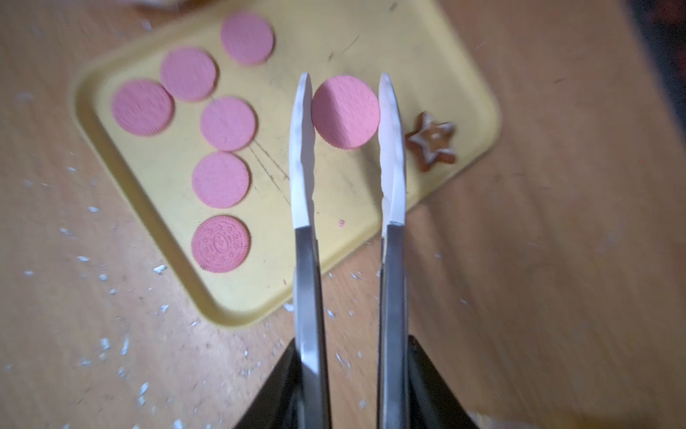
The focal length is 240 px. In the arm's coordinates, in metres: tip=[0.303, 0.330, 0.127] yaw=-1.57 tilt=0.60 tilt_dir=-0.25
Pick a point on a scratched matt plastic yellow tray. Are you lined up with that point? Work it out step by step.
Scratched matt plastic yellow tray: pixel (427, 48)
Where the gripper would land if lowered vertically: (348, 349)
Gap right in the picture ≈ 0.094 m
Gap up in the picture ≈ 0.214 m
Picture right, in the arm's axes = (cos(yaw), sin(yaw)) = (cos(-1.57), sin(-1.57)) = (0.001, -1.000)
Picture up, in the arm's axes = (-sin(yaw), cos(yaw)) = (1.000, 0.001)
Move = gap right · picture right + gap up · picture up = 0.094 · (0.001, -1.000) + 0.214 · (1.000, 0.001) = (0.214, -0.094) m
New position = tip + move = (0.303, 0.330) + (0.214, -0.094) = (0.517, 0.236) m
Length of the move = √(0.214² + (-0.094)²) = 0.234 m
Lined up (within 0.02 m)? 0.234 ≥ 0.02, so no
